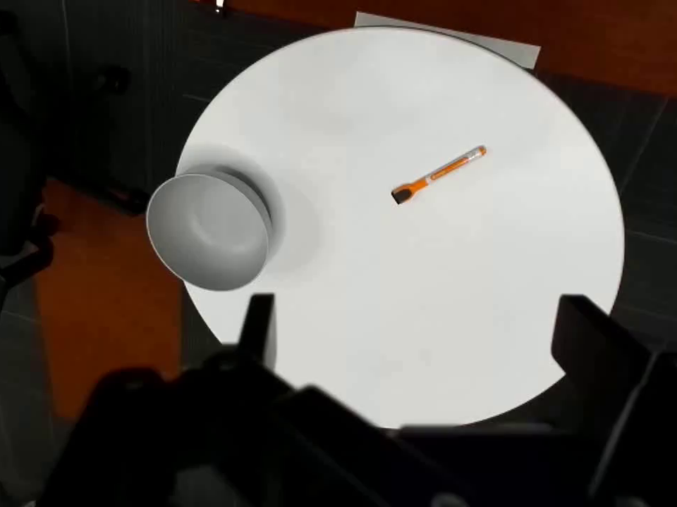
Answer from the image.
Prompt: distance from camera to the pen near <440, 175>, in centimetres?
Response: Close to 62.8 cm.

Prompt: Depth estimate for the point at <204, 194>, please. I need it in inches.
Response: I'd estimate 25.8 in.

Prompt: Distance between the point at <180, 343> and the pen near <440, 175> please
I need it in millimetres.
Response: Straight line: 1202 mm.

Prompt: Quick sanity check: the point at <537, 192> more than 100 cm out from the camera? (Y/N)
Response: N

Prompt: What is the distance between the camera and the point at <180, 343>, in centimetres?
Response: The camera is 159.1 cm from the point at <180, 343>.

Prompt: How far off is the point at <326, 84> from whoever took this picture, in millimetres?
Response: 604 mm or so.

